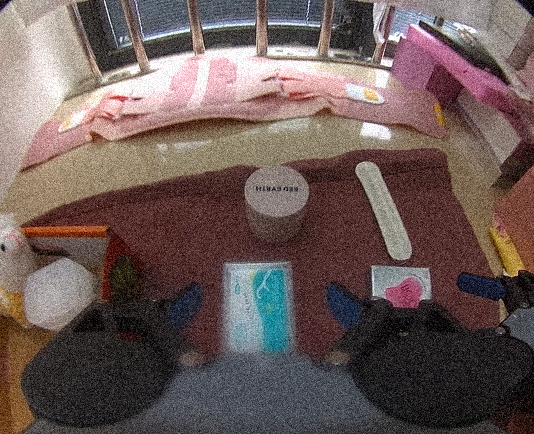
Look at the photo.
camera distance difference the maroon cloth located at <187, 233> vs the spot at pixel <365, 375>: 187 mm
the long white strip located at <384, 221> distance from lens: 241 mm
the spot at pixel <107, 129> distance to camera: 330 mm
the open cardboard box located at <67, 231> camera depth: 163 mm
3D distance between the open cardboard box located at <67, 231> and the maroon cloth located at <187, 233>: 117 mm
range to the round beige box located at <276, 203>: 203 mm
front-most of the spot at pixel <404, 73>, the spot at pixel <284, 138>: the spot at pixel <284, 138>
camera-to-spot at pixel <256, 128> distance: 321 mm
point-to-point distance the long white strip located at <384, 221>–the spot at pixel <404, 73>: 389 mm
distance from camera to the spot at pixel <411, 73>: 372 mm
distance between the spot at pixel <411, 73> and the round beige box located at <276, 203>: 441 mm
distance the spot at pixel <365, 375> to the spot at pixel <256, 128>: 320 mm
